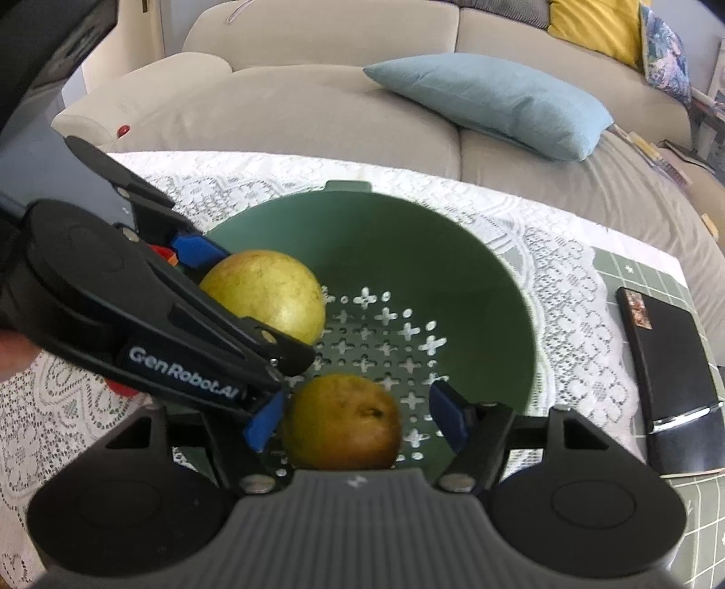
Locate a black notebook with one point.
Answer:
(671,362)

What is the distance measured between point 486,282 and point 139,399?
9.73 inches

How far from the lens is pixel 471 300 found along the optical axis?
20.3 cm

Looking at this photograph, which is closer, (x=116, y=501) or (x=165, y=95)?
(x=116, y=501)

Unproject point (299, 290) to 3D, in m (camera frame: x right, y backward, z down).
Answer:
(-0.028, -0.161, -0.007)

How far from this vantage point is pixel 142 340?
64mm

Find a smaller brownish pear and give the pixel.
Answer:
[342,421]

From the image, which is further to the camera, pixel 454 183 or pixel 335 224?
pixel 454 183

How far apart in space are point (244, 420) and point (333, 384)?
4.6cm

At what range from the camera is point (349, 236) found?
233mm

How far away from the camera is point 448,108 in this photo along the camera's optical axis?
1.717ft

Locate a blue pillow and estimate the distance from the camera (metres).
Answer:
[498, 99], 0.451 metres

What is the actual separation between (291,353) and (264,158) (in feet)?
1.188

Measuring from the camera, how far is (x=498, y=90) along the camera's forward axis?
0.449 m

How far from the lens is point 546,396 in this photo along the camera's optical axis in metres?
0.219

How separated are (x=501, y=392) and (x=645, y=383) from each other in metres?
0.194

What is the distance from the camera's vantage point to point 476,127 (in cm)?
52.5

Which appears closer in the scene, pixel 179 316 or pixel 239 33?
pixel 179 316

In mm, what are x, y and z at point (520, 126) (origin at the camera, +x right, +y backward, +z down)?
(265, -453, -292)

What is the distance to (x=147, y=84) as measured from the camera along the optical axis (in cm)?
66.0
